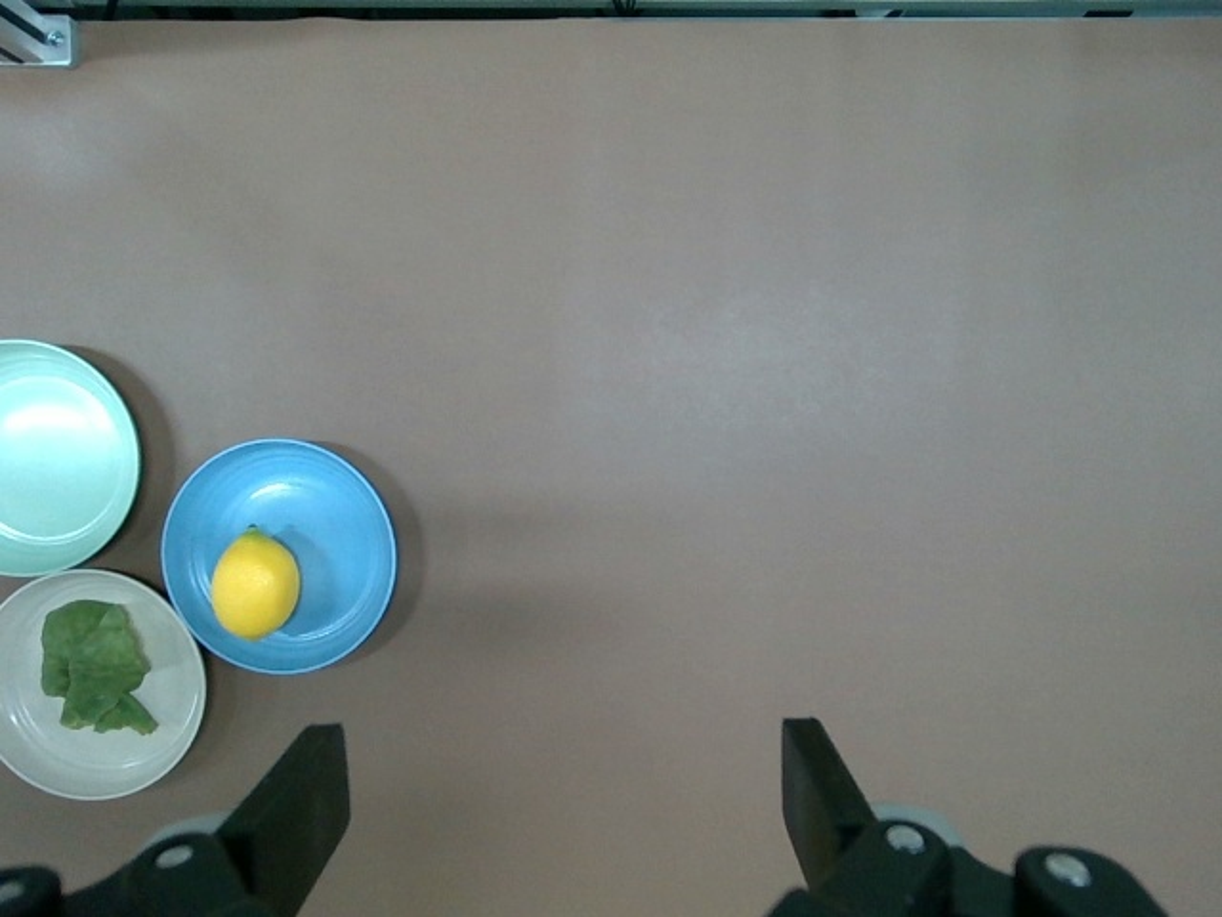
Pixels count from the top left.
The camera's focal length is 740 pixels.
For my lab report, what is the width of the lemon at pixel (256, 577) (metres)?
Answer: 0.068
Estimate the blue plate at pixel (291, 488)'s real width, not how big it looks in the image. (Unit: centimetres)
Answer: 19.7
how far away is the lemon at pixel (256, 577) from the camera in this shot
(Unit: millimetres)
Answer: 582
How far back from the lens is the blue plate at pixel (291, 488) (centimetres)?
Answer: 63.1
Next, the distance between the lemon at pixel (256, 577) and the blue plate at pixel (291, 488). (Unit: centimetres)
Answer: 8.5
